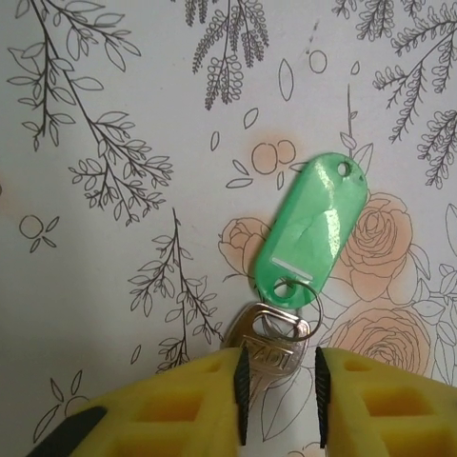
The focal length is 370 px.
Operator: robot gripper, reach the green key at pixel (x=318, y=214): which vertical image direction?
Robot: up
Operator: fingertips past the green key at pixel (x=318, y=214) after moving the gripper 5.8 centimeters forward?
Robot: yes
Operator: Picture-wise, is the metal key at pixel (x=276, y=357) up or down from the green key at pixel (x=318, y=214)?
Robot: down
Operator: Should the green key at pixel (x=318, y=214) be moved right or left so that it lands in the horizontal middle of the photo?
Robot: left
